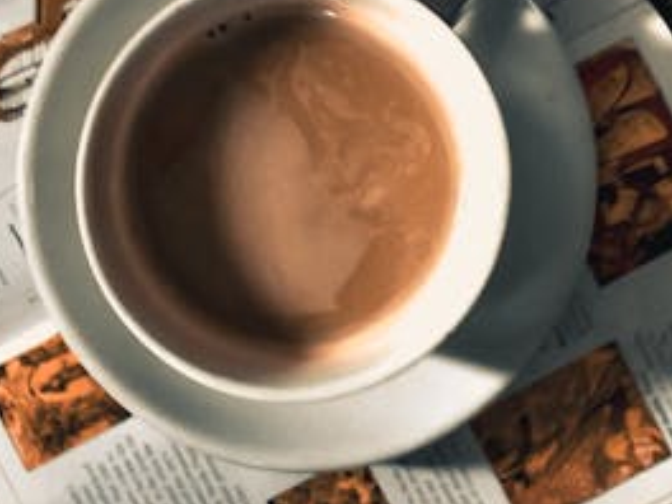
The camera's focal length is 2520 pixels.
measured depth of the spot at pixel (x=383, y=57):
605 mm
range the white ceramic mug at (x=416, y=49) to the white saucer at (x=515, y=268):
65 mm
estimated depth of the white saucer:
622 mm
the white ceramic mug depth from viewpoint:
594 mm
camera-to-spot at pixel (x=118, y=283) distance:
594 mm
